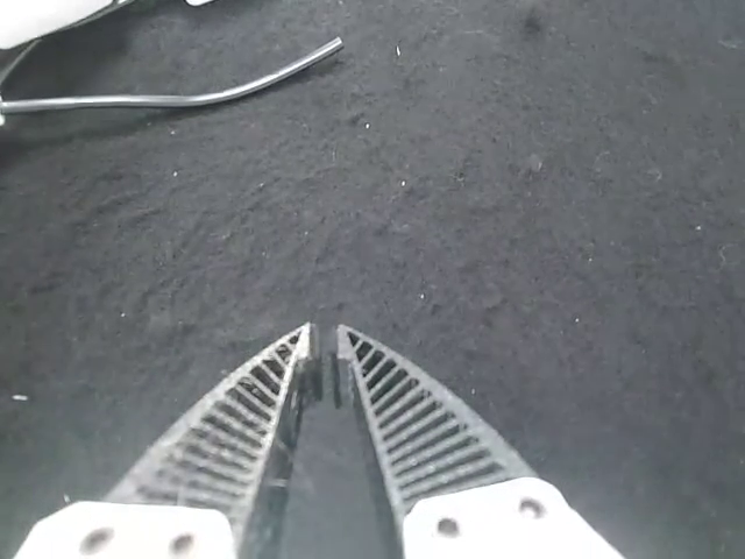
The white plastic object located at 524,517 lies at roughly 7.7 cm from the camera.
